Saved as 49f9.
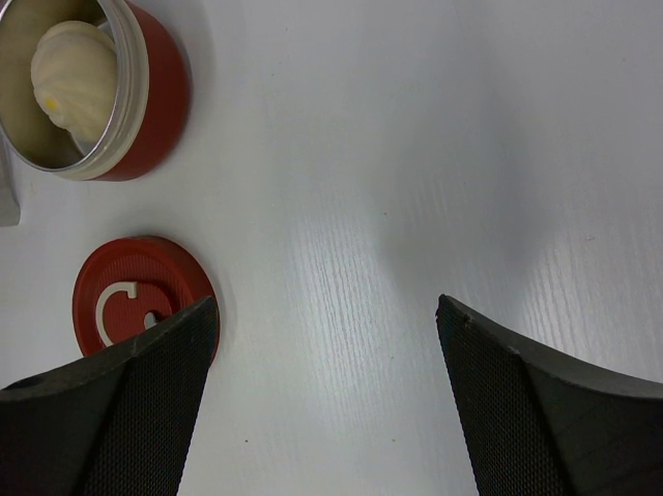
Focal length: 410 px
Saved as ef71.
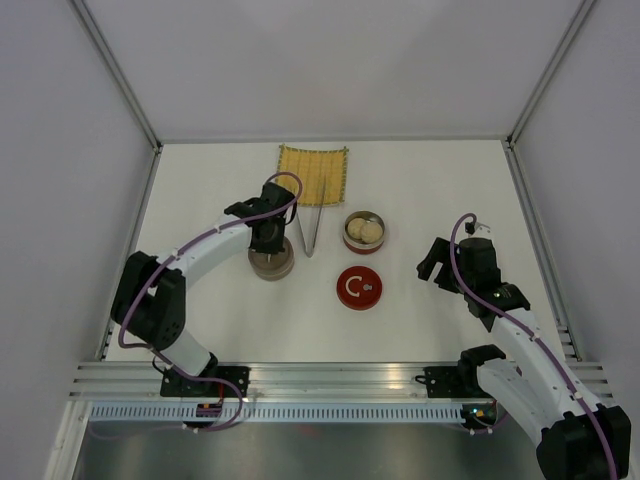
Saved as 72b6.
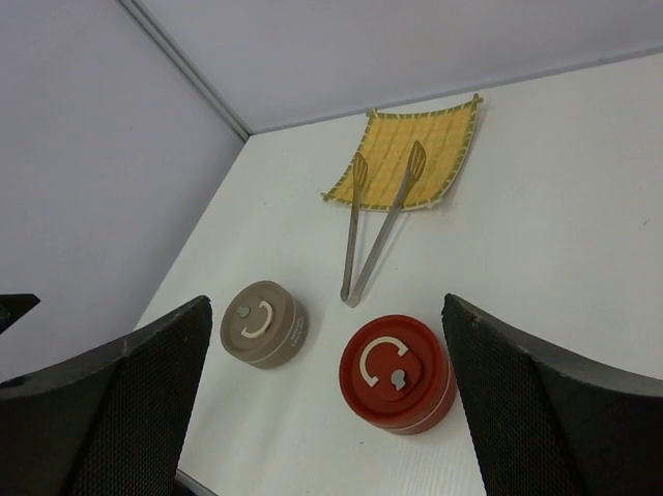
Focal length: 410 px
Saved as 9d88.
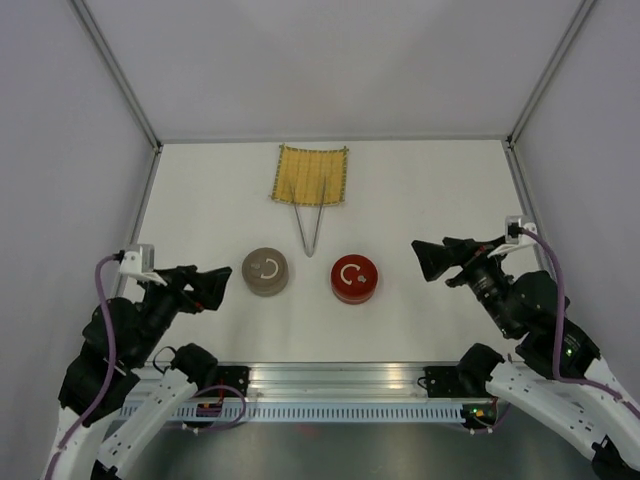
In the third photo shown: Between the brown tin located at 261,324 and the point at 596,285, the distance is 40 cm.
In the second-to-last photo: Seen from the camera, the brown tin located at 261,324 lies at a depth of 55 cm.
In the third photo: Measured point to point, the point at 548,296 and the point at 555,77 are 37 cm apart.
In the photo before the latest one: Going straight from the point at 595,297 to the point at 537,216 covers 13 cm.
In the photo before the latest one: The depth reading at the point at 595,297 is 41 cm.
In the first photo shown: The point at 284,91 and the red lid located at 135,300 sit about 17 cm from each other.
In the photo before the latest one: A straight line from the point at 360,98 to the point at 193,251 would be 47 cm long.
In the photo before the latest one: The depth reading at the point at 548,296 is 43 cm.
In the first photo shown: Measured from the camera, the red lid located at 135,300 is 27 cm away.
